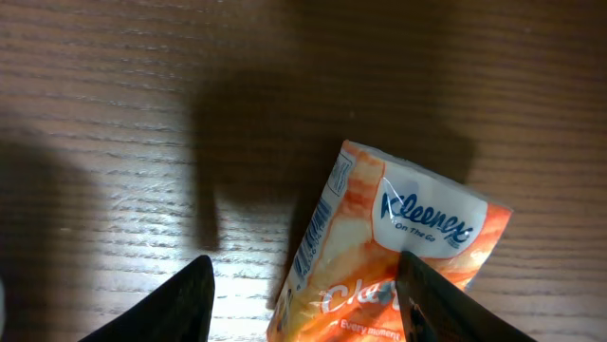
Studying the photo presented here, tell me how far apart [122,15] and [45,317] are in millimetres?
102

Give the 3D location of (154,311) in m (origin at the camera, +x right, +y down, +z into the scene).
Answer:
(-0.031, 0.030, 0.065)

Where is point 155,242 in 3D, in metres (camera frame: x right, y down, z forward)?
(-0.049, 0.024, 0.103)

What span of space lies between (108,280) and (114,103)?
0.06m

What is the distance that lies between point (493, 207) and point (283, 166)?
66 mm

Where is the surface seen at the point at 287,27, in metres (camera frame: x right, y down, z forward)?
(-0.004, -0.042, 0.091)

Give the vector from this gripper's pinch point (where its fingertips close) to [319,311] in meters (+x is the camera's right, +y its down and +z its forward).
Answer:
(0.006, 0.009, 0.000)

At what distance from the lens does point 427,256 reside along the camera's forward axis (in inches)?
3.65

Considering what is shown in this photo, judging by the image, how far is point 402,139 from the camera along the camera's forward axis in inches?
4.12

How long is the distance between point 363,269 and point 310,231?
0.02 meters

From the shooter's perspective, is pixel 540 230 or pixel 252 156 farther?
pixel 540 230

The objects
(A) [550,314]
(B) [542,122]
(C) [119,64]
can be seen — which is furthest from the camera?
(A) [550,314]

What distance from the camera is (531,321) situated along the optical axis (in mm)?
135

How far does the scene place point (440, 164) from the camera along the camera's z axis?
0.358ft

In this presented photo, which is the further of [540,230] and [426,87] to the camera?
[540,230]

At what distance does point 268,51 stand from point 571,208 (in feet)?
0.43

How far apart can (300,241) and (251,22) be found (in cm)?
7.3

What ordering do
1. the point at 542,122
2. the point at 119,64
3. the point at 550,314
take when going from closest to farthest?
the point at 119,64
the point at 542,122
the point at 550,314

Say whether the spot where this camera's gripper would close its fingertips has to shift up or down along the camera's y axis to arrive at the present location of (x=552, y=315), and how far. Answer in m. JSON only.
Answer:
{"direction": "down", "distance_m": 0.030}

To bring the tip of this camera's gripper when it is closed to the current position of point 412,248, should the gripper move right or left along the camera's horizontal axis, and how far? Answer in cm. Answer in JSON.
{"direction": "right", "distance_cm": 3.4}

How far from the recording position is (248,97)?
95 mm

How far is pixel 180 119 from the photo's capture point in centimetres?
9.3

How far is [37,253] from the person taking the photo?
9.8 cm

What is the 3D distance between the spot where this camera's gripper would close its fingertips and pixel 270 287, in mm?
22

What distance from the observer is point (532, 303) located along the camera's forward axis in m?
0.13

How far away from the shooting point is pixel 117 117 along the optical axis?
91 mm

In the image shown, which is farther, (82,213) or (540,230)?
(540,230)
